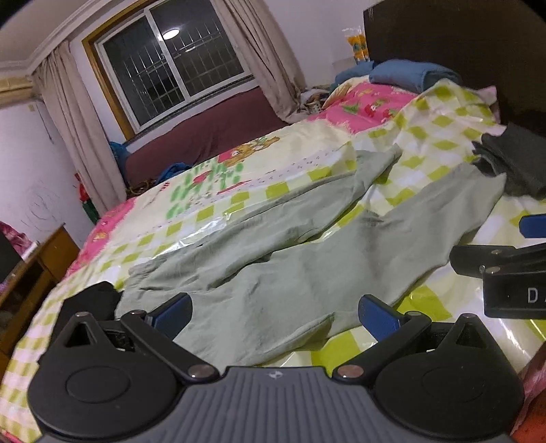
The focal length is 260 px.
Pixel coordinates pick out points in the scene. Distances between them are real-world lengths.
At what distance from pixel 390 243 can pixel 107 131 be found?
2.73 m

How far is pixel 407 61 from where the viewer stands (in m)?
0.70

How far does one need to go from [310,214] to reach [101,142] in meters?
2.44

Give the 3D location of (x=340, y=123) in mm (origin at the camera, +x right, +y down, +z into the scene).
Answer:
(233, -420, 866)

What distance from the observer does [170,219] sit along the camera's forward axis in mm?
752

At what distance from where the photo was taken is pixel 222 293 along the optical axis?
0.38 metres

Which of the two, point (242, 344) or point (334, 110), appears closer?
point (242, 344)

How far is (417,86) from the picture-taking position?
63.2cm

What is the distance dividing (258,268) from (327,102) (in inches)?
45.80

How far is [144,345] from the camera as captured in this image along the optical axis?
2.71 inches

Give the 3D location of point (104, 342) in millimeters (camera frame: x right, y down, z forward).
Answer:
(-55, 34, 62)

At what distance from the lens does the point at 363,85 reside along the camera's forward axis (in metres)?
0.91

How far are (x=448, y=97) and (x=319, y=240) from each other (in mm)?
672

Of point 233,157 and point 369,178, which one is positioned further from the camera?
point 233,157

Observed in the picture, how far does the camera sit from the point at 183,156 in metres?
2.08

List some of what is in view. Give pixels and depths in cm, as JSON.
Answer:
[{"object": "black garment", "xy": [92, 300], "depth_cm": 42.2}, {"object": "pale green pants", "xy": [273, 273], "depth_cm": 36.9}]

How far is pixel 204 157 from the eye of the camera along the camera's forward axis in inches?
82.93

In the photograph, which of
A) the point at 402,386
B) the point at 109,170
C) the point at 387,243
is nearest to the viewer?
the point at 402,386
